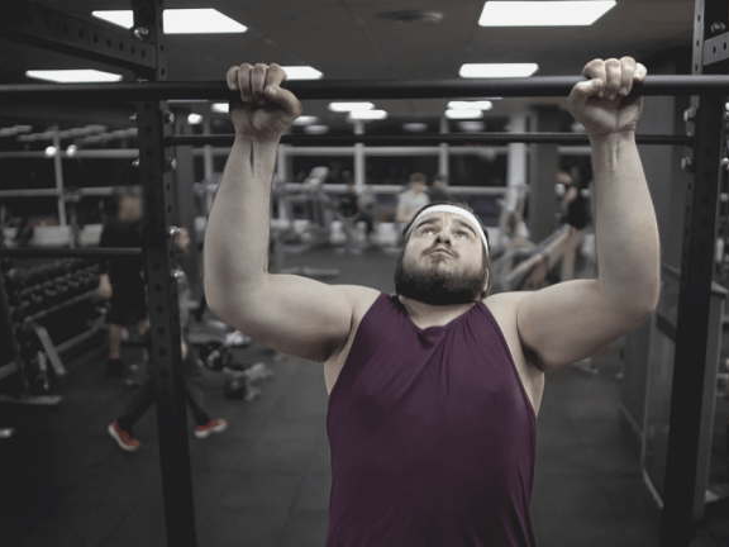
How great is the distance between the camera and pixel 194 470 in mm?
3075

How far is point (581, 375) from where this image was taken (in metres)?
4.25

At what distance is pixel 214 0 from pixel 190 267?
4260 millimetres

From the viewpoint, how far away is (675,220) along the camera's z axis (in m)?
3.34

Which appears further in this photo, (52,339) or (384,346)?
(52,339)

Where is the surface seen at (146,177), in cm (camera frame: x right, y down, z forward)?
(-55, -24, 157)

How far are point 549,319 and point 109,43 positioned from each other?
1.10 m

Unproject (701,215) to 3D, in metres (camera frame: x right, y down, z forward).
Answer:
(0.79, -0.14, 1.38)

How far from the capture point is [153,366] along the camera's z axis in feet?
5.26

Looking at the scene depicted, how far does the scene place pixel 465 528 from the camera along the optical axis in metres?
0.98

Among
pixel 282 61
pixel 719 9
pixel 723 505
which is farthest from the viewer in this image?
pixel 282 61

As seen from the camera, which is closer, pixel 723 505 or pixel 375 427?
pixel 375 427

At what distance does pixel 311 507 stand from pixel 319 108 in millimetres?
5379

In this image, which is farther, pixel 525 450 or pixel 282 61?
pixel 282 61

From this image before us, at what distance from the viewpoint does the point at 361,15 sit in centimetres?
285

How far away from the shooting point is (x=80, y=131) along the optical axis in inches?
380

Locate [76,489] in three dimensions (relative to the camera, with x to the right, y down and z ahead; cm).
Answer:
(-135, 102, 295)

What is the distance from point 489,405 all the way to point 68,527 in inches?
92.9

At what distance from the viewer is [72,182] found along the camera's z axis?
10.4 metres

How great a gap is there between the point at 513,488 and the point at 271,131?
0.74 m

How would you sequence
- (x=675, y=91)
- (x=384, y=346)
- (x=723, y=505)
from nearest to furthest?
(x=675, y=91)
(x=384, y=346)
(x=723, y=505)

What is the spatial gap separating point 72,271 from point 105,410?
1.64 m

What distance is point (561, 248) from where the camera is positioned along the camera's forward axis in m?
4.80
